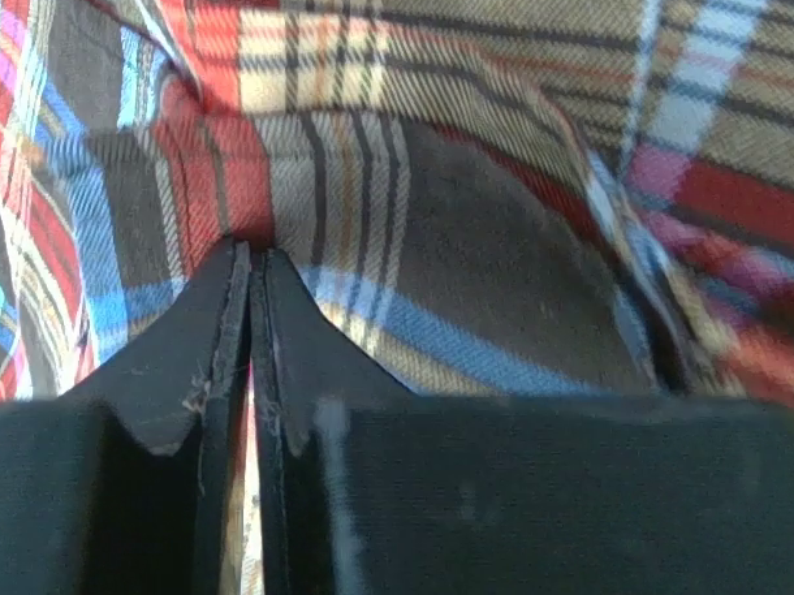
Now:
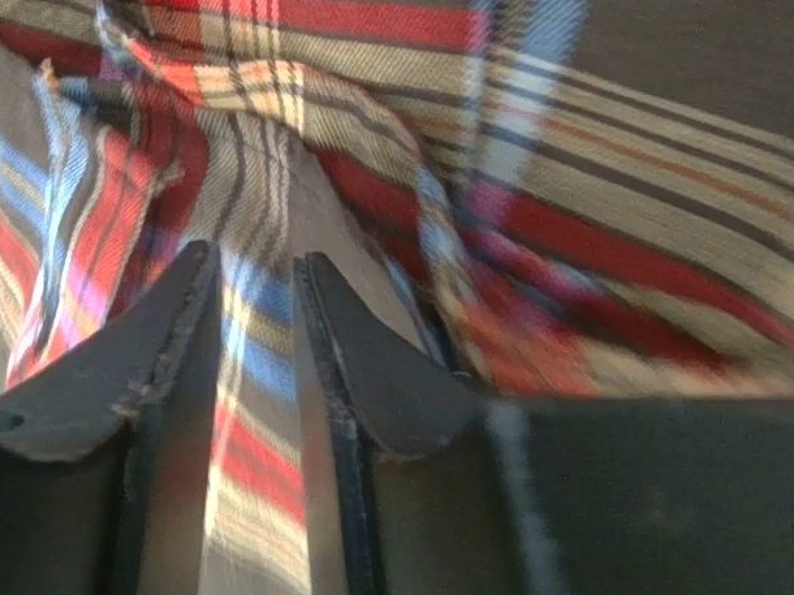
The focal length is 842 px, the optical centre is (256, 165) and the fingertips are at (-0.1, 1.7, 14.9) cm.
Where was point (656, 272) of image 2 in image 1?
out of view
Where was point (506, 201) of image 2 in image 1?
[686, 171]
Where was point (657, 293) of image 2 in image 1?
out of view
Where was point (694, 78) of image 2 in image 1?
out of view
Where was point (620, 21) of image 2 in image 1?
out of view
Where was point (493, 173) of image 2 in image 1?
[669, 137]
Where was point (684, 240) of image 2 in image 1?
out of view
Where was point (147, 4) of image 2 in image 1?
out of view
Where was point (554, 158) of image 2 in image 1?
[755, 115]
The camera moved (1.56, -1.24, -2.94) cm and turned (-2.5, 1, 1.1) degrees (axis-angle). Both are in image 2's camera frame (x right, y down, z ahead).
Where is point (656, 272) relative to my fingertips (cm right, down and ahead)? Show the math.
In image 1: out of view, so can't triangulate
Estimated depth ≈ 13.8 cm
Right of the camera = (x - centre x) × depth / focal length = (656 - 256) × 13.8 / 842 = 6.6 cm
Down from the camera = (y - centre y) × depth / focal length = (272 - 165) × 13.8 / 842 = 1.8 cm
Offset = (right, down, depth) - fingertips = (6.6, 1.8, 13.8) - (-0.1, 1.7, 14.9) = (6.7, 0.1, -1.1) cm
Between the fingers? no
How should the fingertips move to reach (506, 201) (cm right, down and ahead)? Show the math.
In image 1: (686, 171)
Lens distortion: small
With the camera's turn undone = (686, 171) rotated by (2.5, -1, -1.1) degrees = (668, 126)
Shift in x = 668 - 506 = 162 px
Pixels from centre = 668 - 256 = 412 px
Depth = (focal length × move right - pixels from centre × move ahead) / shift = (842 × 1.56 - 412 × (-2.94)) / 162 = (1313.52 - (-1211.28)) / 162 = 2524.8 / 162 = 15.6 cm
Right of the camera = (x - centre x) × depth / focal length = (506 - 256) × 15.6 / 842 = 4.6 cm
Down from the camera = (y - centre y) × depth / focal length = (201 - 165) × 15.6 / 842 = 0.7 cm
Offset = (right, down, depth) - fingertips = (4.6, 0.7, 15.6) - (-0.1, 1.7, 14.9) = (4.7, -1.0, 0.7) cm
Between the fingers? maybe
